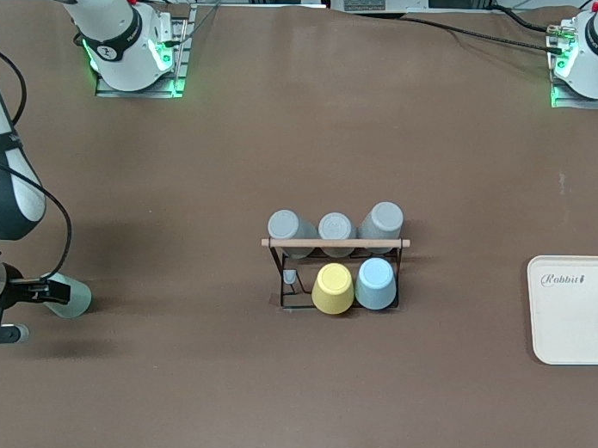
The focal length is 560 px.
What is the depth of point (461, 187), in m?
1.193
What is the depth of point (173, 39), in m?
1.298
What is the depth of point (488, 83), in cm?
128.0
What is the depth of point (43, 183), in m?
1.196
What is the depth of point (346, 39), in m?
1.310
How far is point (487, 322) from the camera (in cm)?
109.7
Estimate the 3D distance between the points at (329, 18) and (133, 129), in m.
0.522
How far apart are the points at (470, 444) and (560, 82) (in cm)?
84.3
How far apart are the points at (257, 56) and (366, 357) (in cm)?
75.3
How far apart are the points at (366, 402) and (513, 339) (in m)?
0.309
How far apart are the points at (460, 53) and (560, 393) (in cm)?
79.8
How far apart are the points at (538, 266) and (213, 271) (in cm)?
65.3
